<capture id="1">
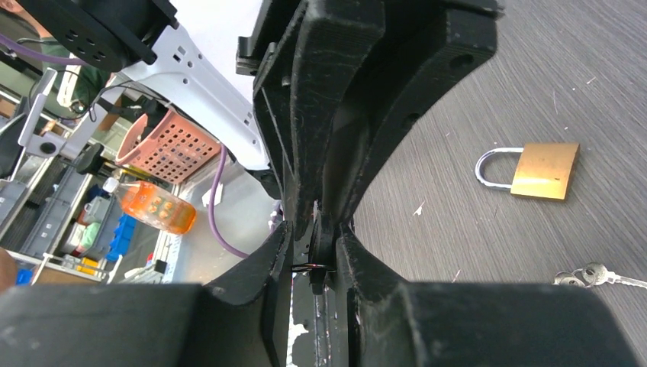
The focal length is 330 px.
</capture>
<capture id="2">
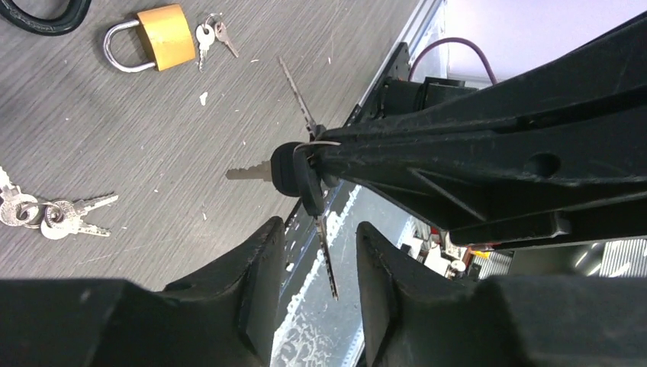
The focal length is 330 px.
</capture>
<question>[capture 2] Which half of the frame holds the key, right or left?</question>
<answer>left</answer>
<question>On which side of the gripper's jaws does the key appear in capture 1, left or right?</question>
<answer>right</answer>
